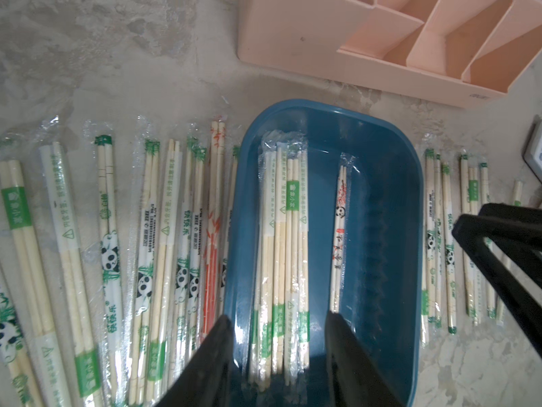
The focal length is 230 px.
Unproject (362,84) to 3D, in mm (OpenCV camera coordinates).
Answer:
(102, -123, 243)

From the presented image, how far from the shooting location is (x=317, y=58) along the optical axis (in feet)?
0.67

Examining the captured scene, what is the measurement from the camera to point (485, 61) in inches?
10.49

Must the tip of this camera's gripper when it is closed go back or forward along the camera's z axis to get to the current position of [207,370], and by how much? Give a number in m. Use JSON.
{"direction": "back", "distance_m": 0.028}

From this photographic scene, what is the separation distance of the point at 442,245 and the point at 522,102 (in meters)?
0.27

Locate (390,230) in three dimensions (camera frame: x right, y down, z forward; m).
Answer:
(0.119, 0.025, 0.221)

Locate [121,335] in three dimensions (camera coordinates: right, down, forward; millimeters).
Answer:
(-114, 95, 184)

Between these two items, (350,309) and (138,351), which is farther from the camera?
(350,309)

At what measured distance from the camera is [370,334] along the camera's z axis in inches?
9.10

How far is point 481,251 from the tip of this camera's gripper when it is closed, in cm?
12.0

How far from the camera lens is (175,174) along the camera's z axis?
0.20 meters

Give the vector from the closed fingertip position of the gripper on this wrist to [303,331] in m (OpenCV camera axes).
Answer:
(0.025, 0.062, 0.114)

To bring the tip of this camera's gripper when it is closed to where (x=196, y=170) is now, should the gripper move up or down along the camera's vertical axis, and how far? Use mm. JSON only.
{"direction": "up", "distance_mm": 75}

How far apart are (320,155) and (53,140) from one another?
221 mm

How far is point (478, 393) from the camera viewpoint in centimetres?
29.0

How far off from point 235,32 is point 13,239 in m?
0.24

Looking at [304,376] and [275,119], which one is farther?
[304,376]

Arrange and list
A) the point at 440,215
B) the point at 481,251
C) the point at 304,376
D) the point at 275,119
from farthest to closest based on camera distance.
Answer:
the point at 440,215
the point at 304,376
the point at 275,119
the point at 481,251

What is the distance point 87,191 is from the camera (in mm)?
183

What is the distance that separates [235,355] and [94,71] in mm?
245

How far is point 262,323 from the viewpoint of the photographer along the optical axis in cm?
19.9

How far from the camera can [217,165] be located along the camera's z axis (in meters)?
0.21

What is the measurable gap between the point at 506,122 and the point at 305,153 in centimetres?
33.7

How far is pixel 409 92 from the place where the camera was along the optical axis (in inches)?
9.99

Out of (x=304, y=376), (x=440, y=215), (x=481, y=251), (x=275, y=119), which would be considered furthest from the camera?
(x=440, y=215)

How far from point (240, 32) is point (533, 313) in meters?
0.26

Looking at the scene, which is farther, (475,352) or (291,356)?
(475,352)
